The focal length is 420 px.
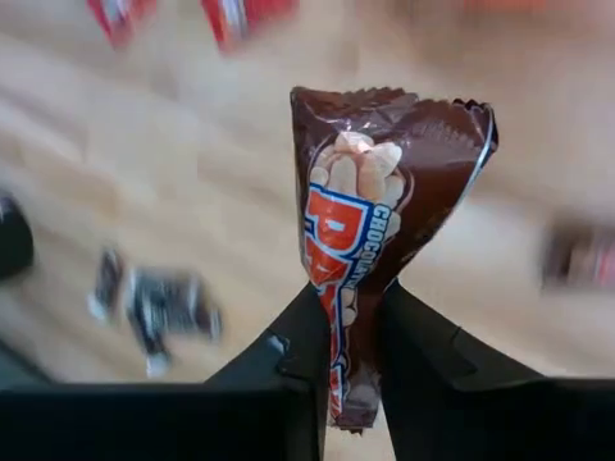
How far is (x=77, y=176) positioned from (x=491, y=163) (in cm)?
38.7

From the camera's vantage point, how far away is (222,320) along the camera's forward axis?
38.3 cm

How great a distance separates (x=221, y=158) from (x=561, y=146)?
24.7 cm

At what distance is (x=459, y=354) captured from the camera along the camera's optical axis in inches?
2.56

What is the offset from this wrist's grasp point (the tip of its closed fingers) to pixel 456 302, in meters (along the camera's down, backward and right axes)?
(0.033, -0.181, 0.091)

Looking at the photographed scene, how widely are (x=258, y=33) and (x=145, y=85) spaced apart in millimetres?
120

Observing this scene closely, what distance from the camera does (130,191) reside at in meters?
0.399

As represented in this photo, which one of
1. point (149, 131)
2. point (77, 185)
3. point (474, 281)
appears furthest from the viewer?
point (77, 185)

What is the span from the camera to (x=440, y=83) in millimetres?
265

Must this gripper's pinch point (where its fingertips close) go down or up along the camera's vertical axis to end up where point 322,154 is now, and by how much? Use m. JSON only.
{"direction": "up", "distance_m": 0.031}

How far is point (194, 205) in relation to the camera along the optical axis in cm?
37.0

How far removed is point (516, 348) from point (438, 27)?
21.8 cm

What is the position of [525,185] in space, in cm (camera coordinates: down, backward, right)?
(-2.8, -25.6, 13.7)

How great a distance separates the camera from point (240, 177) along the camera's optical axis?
34.3cm

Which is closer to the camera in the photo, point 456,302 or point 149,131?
point 456,302

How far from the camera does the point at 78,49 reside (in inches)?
15.33

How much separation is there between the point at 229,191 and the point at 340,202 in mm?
287

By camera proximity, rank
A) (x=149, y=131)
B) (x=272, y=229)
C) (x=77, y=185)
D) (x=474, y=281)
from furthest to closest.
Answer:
(x=77, y=185), (x=149, y=131), (x=272, y=229), (x=474, y=281)

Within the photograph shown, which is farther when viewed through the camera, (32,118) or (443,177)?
(32,118)

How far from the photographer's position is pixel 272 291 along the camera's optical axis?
35.4 cm

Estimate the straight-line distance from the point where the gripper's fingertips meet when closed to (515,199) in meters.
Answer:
0.196

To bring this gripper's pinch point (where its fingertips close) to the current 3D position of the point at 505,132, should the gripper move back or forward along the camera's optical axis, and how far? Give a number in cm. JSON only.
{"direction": "forward", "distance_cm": 14.6}

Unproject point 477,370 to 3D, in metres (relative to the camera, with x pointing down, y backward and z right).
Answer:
(0.021, -0.060, 0.025)

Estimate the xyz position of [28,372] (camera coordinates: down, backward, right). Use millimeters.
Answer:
(180, -536, -355)

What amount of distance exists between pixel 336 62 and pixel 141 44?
0.181 metres

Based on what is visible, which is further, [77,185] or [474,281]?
[77,185]

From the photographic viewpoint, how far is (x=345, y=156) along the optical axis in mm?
71
